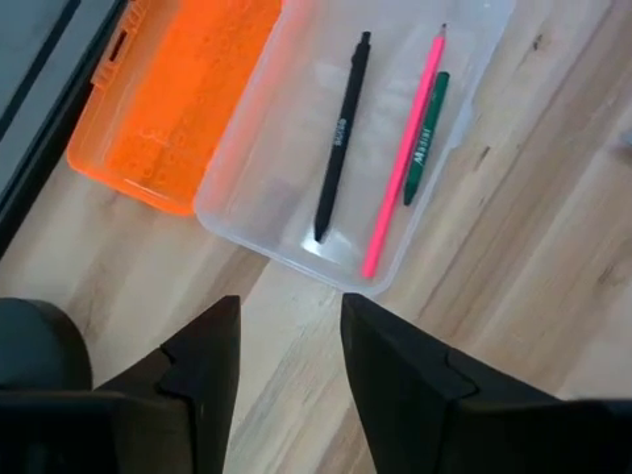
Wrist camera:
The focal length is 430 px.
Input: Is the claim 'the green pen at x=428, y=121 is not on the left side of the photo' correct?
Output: yes
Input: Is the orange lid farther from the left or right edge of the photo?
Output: right
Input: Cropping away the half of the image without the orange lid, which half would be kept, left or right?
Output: left
